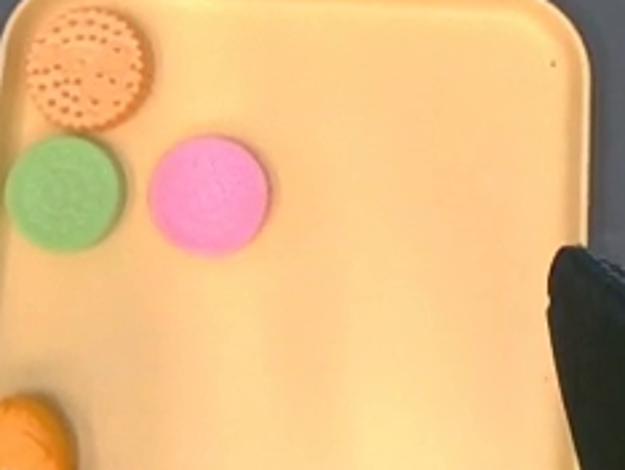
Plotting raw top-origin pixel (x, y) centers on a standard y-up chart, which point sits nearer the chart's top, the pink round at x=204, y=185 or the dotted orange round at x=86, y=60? the pink round
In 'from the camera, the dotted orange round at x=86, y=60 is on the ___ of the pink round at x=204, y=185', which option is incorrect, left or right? right
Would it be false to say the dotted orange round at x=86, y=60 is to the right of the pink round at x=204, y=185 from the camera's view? yes
